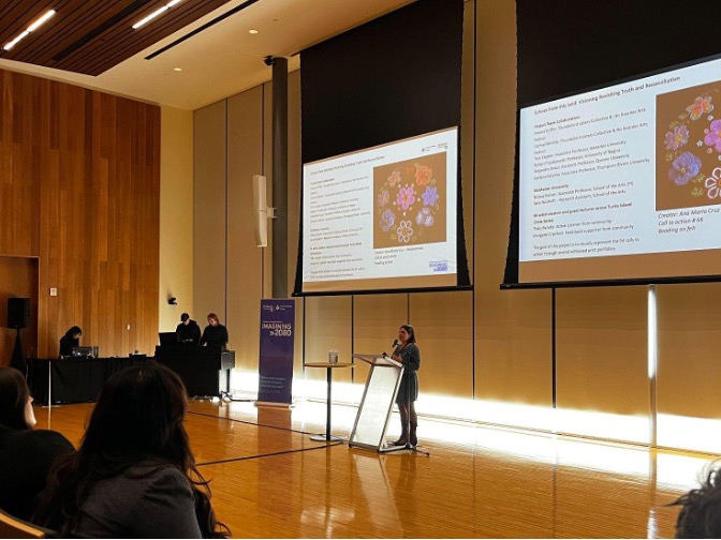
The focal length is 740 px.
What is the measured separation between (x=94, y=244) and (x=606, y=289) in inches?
340

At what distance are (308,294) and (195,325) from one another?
8.56 ft

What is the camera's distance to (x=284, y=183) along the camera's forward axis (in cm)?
1129

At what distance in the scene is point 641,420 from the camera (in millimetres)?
7173

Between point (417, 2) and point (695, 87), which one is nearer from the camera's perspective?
point (695, 87)

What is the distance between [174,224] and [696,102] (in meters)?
9.83

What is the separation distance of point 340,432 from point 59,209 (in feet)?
22.0

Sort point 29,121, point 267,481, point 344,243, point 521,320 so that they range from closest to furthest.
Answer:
point 267,481
point 521,320
point 344,243
point 29,121

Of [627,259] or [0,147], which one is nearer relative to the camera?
[627,259]

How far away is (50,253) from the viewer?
12.0 metres

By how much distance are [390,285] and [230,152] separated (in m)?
5.31

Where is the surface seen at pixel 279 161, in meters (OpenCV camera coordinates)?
(-1.22, -1.65, 11.27)

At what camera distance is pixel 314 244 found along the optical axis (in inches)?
406

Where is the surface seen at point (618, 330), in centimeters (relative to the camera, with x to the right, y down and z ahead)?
(260, 61, 740)

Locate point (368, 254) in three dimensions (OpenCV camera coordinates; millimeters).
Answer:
(103, -198, 9438)

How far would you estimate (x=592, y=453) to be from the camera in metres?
6.79

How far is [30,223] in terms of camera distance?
38.7ft

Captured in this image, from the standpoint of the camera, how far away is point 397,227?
356 inches

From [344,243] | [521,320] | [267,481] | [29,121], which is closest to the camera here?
[267,481]

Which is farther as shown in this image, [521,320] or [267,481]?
[521,320]

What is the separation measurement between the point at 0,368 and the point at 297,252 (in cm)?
859

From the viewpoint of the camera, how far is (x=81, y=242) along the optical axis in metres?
12.4

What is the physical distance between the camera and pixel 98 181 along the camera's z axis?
12.6 meters
